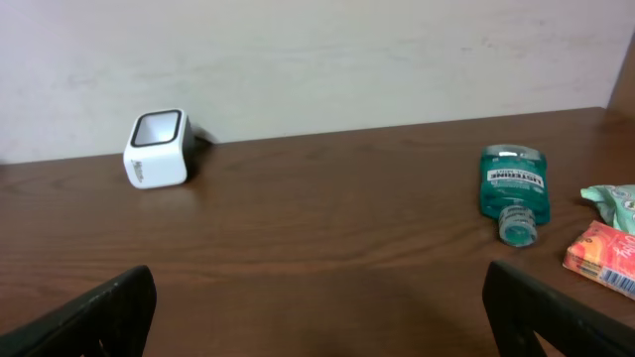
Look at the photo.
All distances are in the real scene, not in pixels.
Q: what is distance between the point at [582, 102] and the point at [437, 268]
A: 54 cm
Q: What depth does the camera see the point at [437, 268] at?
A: 31 cm
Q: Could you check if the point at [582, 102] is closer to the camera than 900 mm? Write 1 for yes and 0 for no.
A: 1
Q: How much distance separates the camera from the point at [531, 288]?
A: 7 cm
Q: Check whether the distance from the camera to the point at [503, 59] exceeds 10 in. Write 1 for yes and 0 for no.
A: 1
